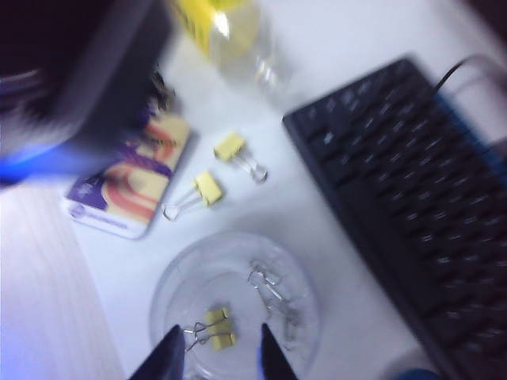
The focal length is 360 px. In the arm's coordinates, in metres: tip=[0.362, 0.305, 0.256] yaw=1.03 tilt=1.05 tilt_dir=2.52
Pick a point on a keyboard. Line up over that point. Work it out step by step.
Keyboard: at (413, 185)
Where the gripper would land: (210, 361)
Offset right in the picture ~ 0.151 m
Offset up in the picture ~ 0.131 m
Picture right, in the arm's axes = (cos(yaw), sin(yaw)) = (cos(1.03), sin(1.03)) = (0.515, 0.857)
Picture up, in the arm's axes = (-sin(yaw), cos(yaw)) = (-0.857, 0.515)
Move = offset right * picture right + offset up * picture up = 0.151 * (0.515, 0.857) + 0.131 * (-0.857, 0.515) = (-0.035, 0.197) m
New position = tip + move = (0.362, 0.305) + (-0.035, 0.197) = (0.327, 0.502) m
Distance to move = sqrt((-0.035)**2 + 0.197**2) = 0.200 m
Lined up before the move (within 0.02 m)? 0.200 >= 0.02, so no
